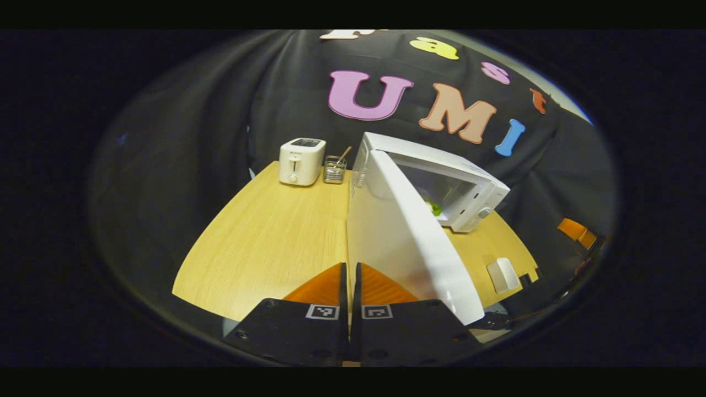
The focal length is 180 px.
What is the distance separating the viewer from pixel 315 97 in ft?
1.865

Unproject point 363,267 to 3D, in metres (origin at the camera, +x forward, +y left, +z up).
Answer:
(0.134, -0.008, -0.062)

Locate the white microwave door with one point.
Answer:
(399, 242)

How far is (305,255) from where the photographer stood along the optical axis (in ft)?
1.121

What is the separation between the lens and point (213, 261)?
0.254 meters

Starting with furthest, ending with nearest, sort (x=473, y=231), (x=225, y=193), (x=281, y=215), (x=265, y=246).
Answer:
(x=225, y=193) > (x=473, y=231) > (x=281, y=215) > (x=265, y=246)

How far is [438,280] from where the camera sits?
3.49 inches

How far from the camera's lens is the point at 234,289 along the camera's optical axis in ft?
0.732

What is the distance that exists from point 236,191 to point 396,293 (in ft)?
2.801

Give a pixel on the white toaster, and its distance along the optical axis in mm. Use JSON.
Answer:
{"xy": [301, 161], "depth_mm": 508}

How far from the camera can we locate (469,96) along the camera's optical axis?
1.557ft

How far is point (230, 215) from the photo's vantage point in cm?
37.6

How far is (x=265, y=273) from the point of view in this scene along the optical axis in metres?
0.276

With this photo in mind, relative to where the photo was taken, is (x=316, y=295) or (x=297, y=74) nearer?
(x=316, y=295)

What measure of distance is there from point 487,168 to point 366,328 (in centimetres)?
91.8

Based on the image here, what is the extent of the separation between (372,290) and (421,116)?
68.4cm

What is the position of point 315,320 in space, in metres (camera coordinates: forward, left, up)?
(0.062, 0.017, -0.062)

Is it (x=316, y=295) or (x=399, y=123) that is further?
(x=399, y=123)

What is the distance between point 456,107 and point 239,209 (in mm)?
853
